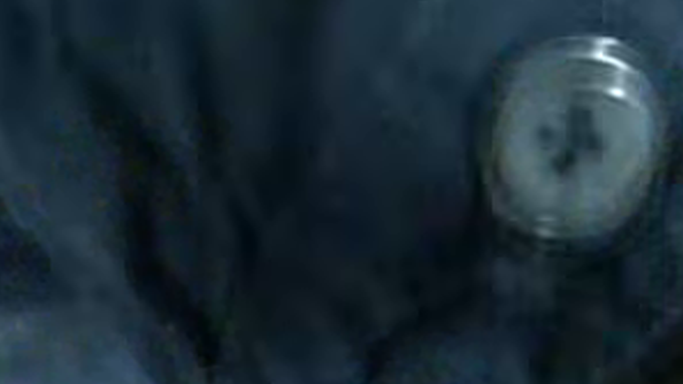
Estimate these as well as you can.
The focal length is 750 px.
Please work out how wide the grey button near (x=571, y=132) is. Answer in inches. 1.0
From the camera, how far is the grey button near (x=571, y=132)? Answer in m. 0.120
